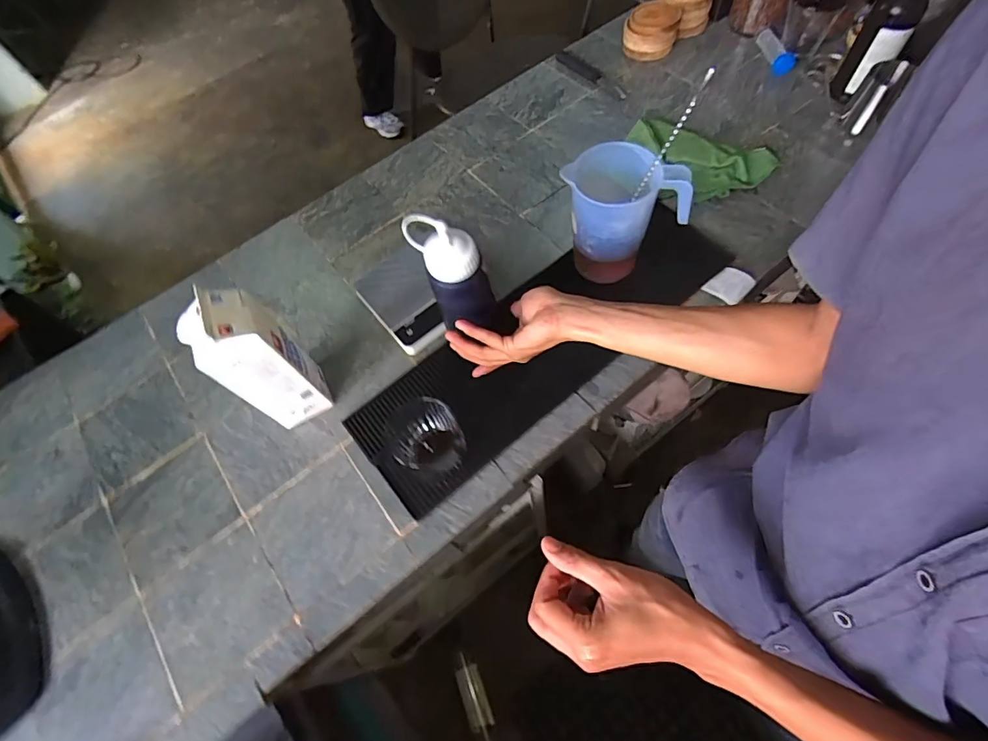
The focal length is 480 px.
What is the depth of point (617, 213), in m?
0.61
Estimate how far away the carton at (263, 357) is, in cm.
59.8
